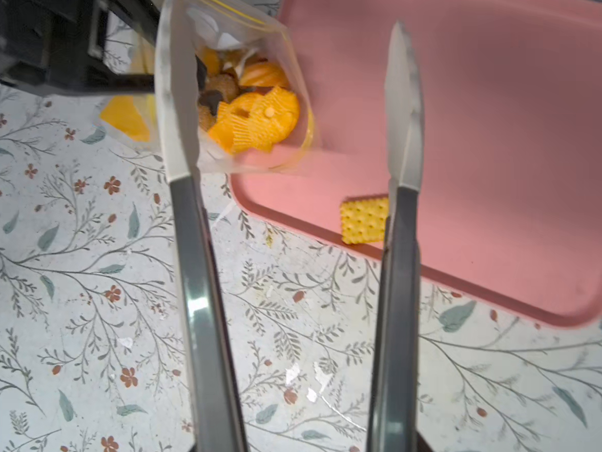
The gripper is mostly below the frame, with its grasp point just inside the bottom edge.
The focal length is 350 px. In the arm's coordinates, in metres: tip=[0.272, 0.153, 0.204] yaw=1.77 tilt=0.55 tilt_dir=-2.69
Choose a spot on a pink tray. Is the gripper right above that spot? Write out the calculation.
Pink tray: at (557, 79)
Going straight down, the gripper lands at: (352, 335)
Error right in the image ≈ 0.156 m
Error up in the image ≈ 0.186 m
Image right, in the arm's axes = (cos(yaw), sin(yaw)) = (cos(1.77), sin(1.77)) = (-0.198, 0.980)
Image up, in the arm's axes = (-sin(yaw), cos(yaw)) = (-0.980, -0.198)
Move = error right × image right + error up × image up = 0.156 × (-0.198, 0.980) + 0.186 × (-0.980, -0.198) = (-0.213, 0.116) m
New position = tip + move = (0.272, 0.153) + (-0.213, 0.116) = (0.059, 0.269) m
Distance to move = √((-0.213)² + 0.116²) = 0.243 m
Lined up (within 0.02 m)? 0.243 ≥ 0.02, so no
